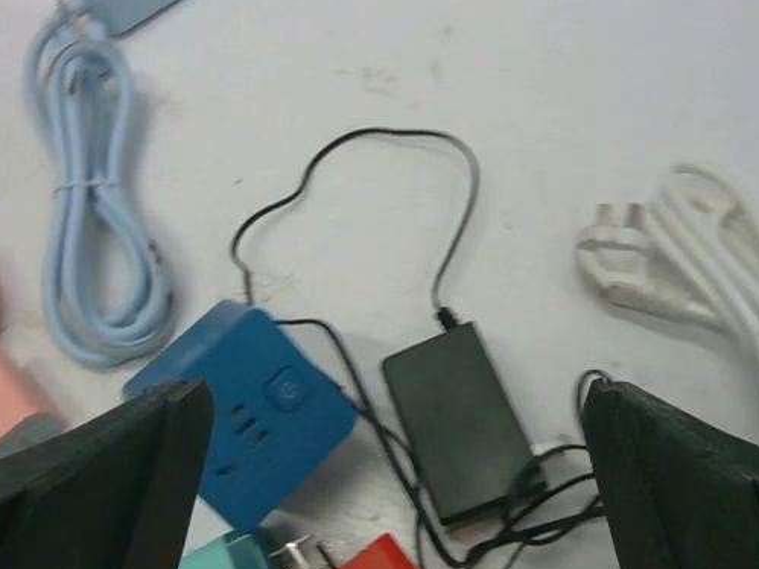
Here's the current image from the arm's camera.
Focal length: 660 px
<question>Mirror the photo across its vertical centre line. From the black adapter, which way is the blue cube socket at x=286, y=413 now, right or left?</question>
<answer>right</answer>
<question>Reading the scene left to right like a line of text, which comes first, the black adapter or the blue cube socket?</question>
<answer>the blue cube socket</answer>
